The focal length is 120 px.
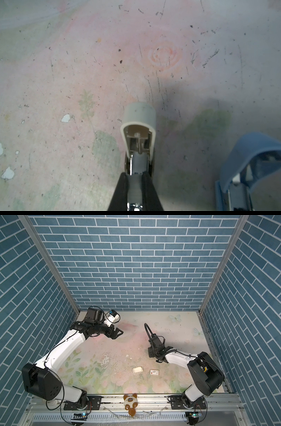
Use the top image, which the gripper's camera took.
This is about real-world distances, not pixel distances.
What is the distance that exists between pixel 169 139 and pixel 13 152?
7.59 inches

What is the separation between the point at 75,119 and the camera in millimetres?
142

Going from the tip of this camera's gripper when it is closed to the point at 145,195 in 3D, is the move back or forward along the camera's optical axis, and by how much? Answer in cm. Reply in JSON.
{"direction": "back", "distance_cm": 2.3}

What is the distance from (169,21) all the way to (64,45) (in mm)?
146

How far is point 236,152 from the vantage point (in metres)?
0.091

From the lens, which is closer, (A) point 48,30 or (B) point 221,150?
(B) point 221,150

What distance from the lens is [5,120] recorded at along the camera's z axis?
0.479 ft

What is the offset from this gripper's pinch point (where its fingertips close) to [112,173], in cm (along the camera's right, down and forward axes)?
(-2.5, 1.7, 3.6)

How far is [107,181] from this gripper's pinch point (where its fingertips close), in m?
0.052

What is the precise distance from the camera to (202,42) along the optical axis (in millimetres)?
153

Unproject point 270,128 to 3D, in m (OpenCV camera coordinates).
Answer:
(0.133, 0.023, 0.130)

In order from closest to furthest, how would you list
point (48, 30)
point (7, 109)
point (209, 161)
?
point (209, 161) → point (7, 109) → point (48, 30)

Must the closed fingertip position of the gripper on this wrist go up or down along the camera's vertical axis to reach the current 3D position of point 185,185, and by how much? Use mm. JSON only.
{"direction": "down", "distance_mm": 23}

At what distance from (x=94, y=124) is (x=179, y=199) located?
0.386 feet

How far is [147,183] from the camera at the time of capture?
3.08 inches

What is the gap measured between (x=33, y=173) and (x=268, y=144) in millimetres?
222

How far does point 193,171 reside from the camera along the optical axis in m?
0.125

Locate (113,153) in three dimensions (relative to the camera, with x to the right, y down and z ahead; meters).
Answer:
(-0.031, 0.051, 0.132)

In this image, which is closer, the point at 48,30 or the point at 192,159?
the point at 192,159

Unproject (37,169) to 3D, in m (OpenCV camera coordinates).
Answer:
(-0.126, 0.072, 0.132)

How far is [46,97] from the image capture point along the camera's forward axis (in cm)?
15.0

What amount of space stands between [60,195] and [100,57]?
162 mm

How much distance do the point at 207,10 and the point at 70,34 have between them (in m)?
0.184

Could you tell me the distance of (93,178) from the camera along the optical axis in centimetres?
12.8

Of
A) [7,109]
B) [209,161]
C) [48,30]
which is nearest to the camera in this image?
[209,161]

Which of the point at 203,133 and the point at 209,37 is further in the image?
the point at 209,37

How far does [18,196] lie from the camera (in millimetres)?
127
